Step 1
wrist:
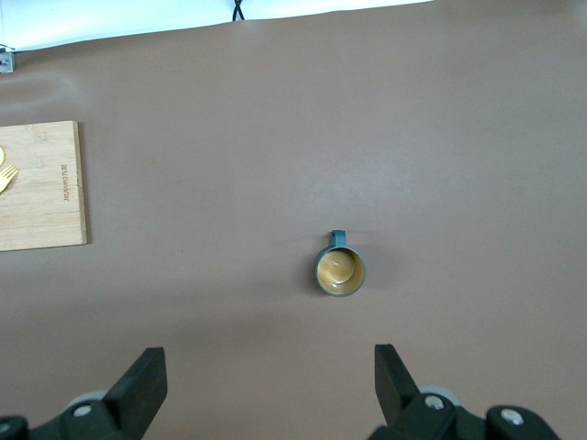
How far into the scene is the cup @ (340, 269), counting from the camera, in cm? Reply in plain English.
65 centimeters or so.
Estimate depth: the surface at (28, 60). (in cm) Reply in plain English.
Looks like 69 centimeters.
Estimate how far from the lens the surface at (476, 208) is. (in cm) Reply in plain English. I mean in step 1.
Looks like 66 centimeters.
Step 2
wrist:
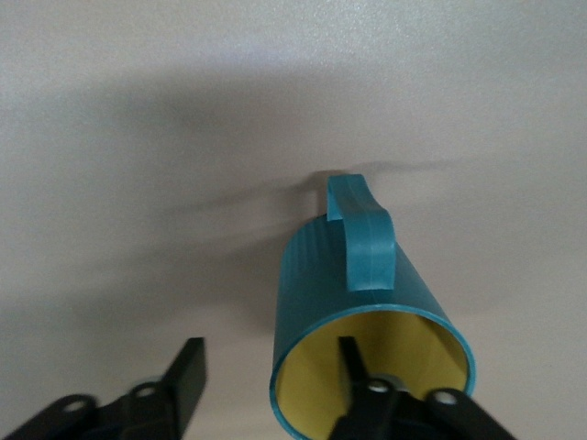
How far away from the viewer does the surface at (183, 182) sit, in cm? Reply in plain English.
Looks like 20 centimeters.
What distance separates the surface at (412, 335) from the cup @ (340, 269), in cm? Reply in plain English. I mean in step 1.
approx 19 centimeters
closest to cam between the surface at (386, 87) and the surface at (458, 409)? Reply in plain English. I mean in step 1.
The surface at (458, 409) is nearer the lens.
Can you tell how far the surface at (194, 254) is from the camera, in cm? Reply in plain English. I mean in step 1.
About 68 centimeters from the camera.
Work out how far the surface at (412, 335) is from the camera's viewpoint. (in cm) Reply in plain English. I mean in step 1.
66 centimeters or so.
